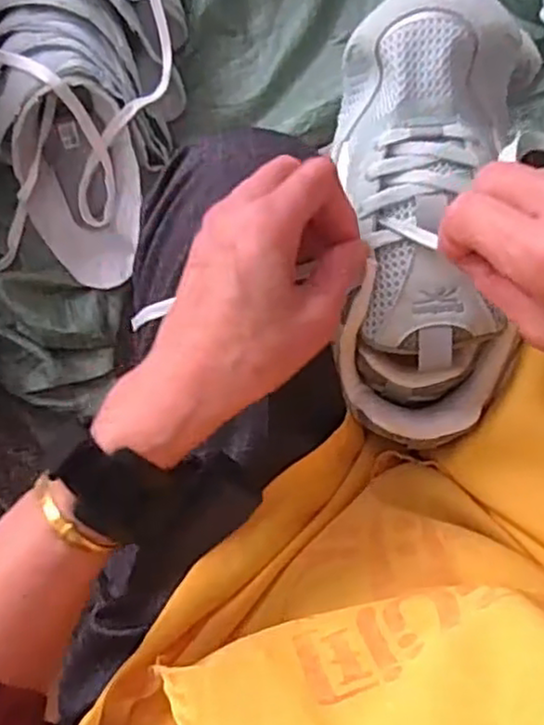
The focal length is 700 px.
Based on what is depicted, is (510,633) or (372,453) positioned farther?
(372,453)

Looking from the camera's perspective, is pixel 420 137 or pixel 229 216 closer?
pixel 229 216

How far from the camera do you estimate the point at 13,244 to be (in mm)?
830

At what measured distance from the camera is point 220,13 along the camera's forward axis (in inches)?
31.26

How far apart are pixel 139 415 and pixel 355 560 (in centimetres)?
14.0

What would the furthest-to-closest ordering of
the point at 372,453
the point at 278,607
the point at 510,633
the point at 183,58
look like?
the point at 183,58
the point at 372,453
the point at 278,607
the point at 510,633

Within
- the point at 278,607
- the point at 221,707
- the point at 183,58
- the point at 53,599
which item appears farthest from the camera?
the point at 183,58

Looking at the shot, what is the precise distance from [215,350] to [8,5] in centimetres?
61.9

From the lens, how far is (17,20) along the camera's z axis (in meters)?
0.70

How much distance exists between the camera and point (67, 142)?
2.552 ft

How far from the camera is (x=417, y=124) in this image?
14.27 inches

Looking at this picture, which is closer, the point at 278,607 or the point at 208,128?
the point at 278,607

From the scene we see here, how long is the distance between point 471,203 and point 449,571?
0.570 feet

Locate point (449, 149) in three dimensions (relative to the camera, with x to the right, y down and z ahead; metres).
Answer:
(0.090, -0.108, 0.360)

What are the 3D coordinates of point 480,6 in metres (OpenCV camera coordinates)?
(0.107, -0.184, 0.366)

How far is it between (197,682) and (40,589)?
7.2 centimetres

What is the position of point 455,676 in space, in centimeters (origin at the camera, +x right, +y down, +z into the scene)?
(5.8, 10.0, 23.0)

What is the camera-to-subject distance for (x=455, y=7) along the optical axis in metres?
0.36

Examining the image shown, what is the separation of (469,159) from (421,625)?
0.734 ft

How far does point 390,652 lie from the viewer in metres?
0.28

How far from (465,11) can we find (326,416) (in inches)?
8.79

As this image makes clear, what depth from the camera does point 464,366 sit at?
403 mm

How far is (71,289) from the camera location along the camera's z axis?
805mm
